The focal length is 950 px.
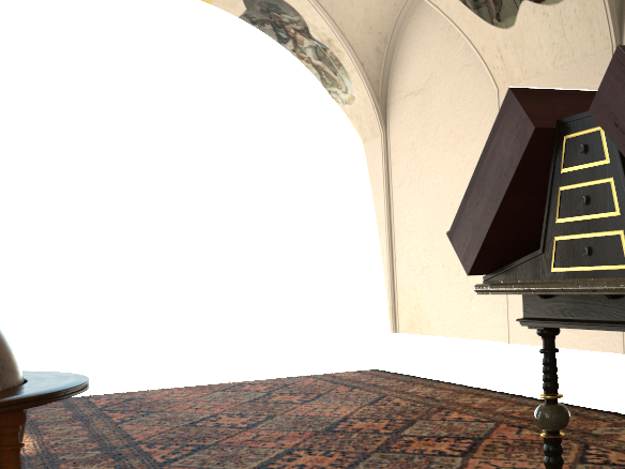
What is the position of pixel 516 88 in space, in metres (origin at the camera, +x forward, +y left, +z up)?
(3.79, -0.81, 0.58)

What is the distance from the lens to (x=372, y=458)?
623cm

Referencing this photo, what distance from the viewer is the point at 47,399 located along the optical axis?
8.44 ft

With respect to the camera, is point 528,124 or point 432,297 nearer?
point 528,124

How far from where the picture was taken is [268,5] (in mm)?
19694

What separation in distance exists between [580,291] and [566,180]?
17.2 inches

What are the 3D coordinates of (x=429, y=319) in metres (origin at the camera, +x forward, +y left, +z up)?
(18.49, -2.30, -1.67)

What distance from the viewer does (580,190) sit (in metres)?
3.50

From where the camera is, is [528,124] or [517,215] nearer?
[528,124]

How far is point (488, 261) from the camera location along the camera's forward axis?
13.5ft

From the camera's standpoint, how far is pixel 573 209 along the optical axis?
354 centimetres

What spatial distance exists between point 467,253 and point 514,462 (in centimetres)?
223

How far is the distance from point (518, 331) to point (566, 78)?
4.09 meters

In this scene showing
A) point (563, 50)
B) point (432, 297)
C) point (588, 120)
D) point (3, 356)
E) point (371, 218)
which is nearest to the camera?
point (3, 356)

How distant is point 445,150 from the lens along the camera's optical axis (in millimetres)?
17681

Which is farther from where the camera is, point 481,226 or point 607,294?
point 481,226

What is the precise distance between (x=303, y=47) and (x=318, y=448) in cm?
1493

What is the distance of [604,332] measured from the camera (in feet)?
42.8

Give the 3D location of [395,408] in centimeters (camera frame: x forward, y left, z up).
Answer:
(852, -75, -158)

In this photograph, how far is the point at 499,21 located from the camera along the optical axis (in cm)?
1486

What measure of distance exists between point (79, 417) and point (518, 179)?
6.57 meters

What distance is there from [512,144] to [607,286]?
30.1 inches

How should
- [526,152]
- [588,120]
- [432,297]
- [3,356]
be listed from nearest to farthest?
[3,356] → [588,120] → [526,152] → [432,297]
